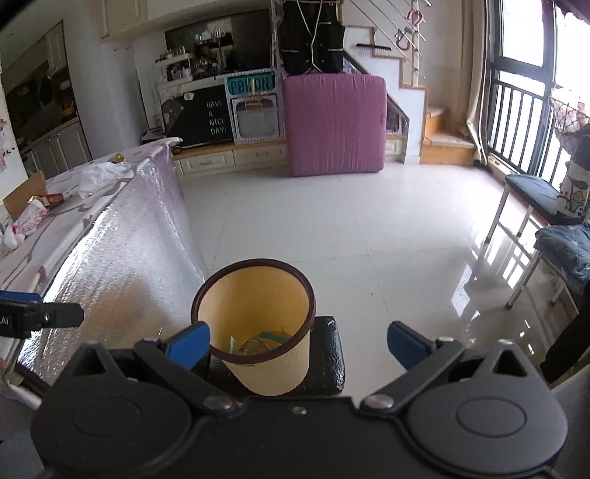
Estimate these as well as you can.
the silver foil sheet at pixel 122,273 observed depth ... 41.8 cm
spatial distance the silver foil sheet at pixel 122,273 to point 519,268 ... 173.5 cm
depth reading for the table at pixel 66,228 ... 33.7 cm
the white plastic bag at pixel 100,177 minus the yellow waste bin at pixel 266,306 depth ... -26.0 cm
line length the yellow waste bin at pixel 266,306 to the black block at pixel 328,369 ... 23.6 cm
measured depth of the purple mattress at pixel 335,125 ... 178.9 cm
